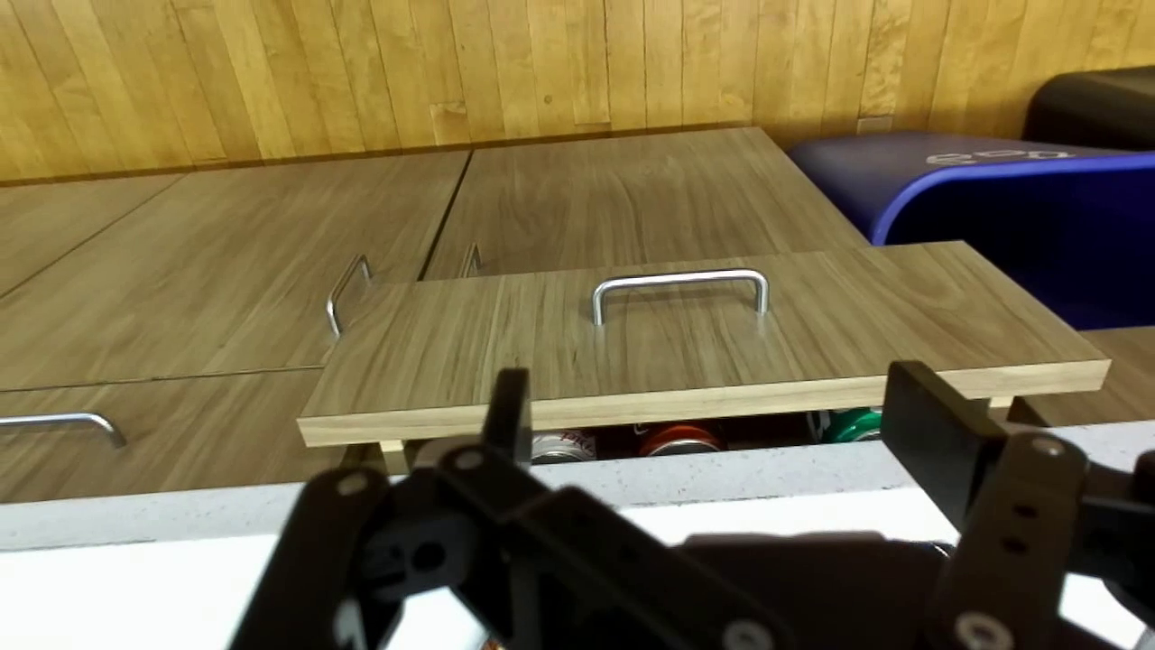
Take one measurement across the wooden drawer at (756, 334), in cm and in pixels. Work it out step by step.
Actual size ≈ 41.3 cm
Edges: (326, 365), (1053, 314)
Size in the image = √((1053 - 326)² + (365 - 314)²) = 729 px
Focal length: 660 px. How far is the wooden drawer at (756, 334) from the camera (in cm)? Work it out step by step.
Distance = focal length · actual size / size in the image = 660 · 41.3 / 729 = 37.4 cm
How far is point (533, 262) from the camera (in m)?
0.643
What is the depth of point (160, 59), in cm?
100.5
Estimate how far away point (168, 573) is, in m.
0.337
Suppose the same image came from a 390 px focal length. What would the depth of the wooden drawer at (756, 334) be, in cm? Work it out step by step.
Distance = focal length · actual size / size in the image = 390 · 41.3 / 729 = 22.1 cm
